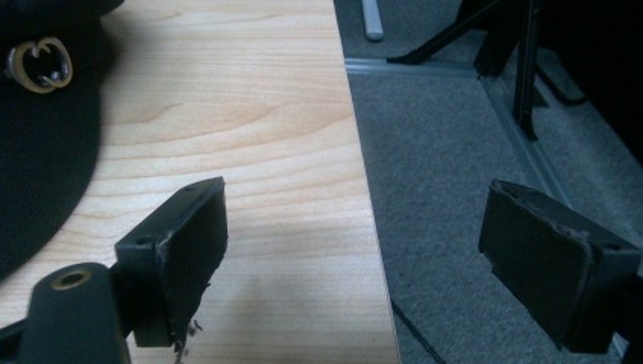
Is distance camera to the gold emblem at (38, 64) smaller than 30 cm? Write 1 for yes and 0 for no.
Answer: 1
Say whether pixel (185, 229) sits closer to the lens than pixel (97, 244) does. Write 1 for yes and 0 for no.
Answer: 1
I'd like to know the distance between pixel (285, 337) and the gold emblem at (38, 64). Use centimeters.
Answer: 13.8 cm
